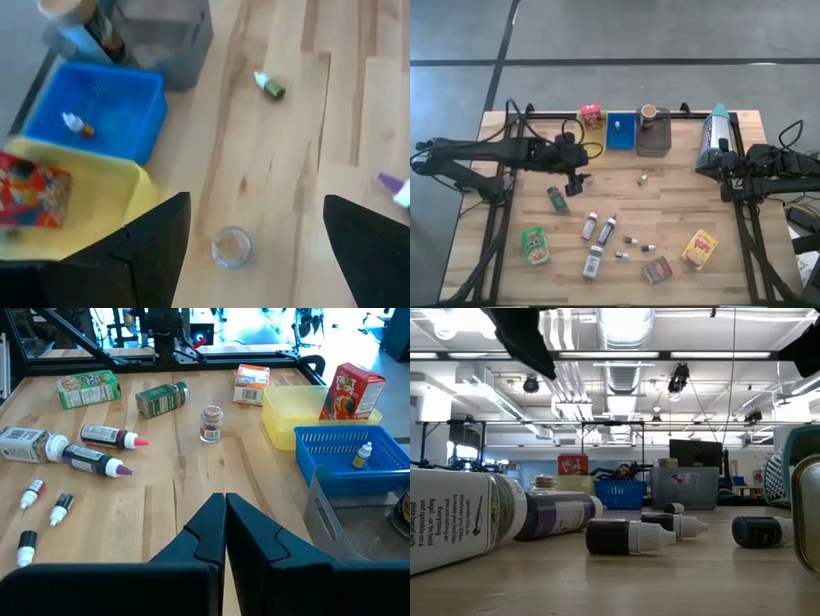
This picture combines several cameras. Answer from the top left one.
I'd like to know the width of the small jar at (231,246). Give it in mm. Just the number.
39
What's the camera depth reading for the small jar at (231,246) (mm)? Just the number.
256
